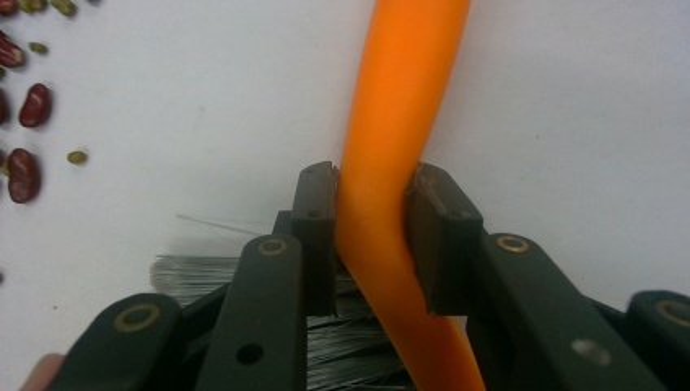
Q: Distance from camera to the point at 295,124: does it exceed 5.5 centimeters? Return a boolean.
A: True
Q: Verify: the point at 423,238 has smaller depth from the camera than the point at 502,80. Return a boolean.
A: True
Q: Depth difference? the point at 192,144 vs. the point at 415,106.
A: 2.8 centimeters, approximately.
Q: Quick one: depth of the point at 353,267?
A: I'd estimate 9.0 centimeters.
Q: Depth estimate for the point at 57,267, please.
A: Maybe 11.8 centimeters.
